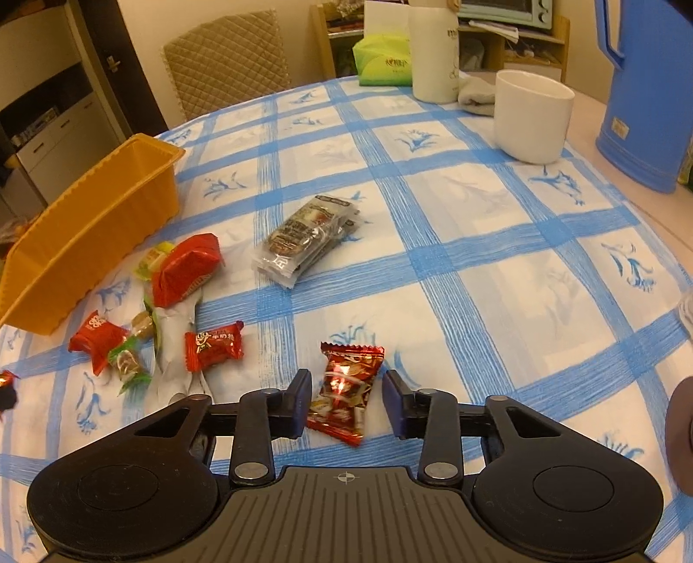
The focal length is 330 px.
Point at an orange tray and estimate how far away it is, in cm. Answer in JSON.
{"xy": [126, 198], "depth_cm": 23.1}
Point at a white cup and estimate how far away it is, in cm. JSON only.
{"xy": [532, 112], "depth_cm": 22.4}
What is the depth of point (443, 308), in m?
0.193
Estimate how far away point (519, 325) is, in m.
0.177
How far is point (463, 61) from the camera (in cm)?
90.7
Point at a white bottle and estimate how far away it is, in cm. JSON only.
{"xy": [434, 40], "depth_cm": 30.6}
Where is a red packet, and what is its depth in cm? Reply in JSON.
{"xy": [338, 411], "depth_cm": 15.9}
